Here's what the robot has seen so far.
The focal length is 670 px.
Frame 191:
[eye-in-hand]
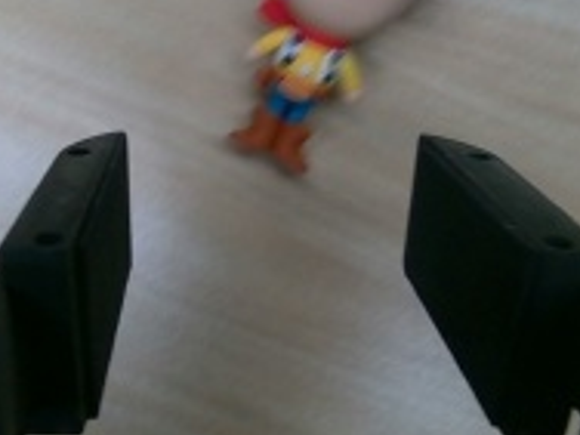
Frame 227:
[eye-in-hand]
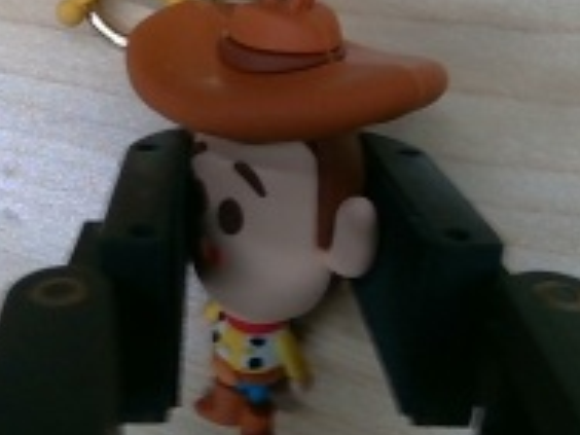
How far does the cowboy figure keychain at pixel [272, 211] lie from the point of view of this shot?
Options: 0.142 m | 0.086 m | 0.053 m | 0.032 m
0.086 m
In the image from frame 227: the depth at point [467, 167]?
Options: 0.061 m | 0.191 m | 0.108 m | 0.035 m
0.108 m
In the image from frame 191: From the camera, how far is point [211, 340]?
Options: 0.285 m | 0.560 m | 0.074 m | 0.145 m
0.145 m
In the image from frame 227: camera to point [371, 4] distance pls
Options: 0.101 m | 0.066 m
0.101 m
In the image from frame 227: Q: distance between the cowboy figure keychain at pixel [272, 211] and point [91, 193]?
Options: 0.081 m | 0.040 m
0.040 m
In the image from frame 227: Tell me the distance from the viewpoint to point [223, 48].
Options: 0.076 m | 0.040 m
0.076 m
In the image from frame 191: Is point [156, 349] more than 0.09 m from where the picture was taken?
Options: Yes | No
Yes
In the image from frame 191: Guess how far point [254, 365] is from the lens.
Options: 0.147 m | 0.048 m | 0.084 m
0.147 m
